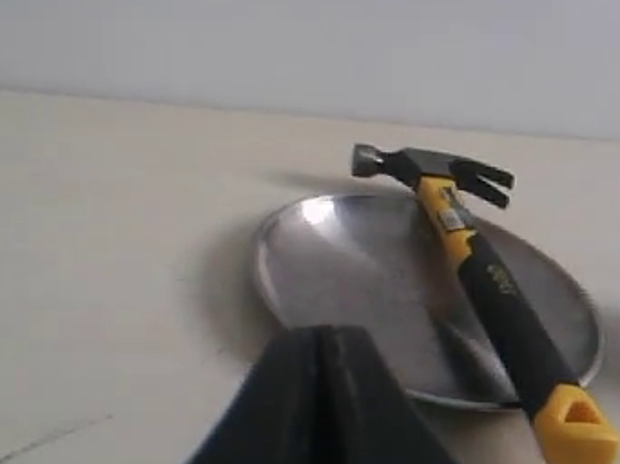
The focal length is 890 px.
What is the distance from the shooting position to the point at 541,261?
56.2 centimetres

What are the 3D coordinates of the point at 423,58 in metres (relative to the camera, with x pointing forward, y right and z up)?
(0.731, 0.094, 0.144)

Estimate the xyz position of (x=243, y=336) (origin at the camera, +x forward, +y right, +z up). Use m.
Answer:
(0.470, -0.034, -0.054)

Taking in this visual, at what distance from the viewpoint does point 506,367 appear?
0.444 meters

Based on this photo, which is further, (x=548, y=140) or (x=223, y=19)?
(x=548, y=140)

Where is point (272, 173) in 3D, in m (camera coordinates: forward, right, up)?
(0.634, -0.027, 0.042)

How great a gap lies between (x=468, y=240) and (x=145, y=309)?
19.0cm

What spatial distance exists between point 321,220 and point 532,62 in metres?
0.301

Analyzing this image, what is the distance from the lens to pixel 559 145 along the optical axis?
779 mm

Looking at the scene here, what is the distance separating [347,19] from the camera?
69.8cm

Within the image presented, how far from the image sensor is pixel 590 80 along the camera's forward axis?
30.56 inches

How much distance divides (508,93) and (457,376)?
0.365 metres

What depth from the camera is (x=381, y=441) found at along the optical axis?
0.088 meters

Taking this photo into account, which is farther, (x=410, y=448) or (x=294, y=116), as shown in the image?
(x=294, y=116)

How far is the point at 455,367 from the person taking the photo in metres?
0.479

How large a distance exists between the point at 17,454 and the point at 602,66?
0.592 metres

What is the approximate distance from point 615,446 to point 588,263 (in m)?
0.232

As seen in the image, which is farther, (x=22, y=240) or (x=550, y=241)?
(x=550, y=241)

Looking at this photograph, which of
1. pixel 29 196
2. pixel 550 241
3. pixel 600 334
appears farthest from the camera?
pixel 550 241

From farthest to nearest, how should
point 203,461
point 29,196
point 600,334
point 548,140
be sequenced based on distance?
point 548,140 > point 29,196 > point 600,334 > point 203,461

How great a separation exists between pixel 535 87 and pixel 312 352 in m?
0.704

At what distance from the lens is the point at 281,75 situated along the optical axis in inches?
28.10

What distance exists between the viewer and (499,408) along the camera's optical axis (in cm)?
43.5
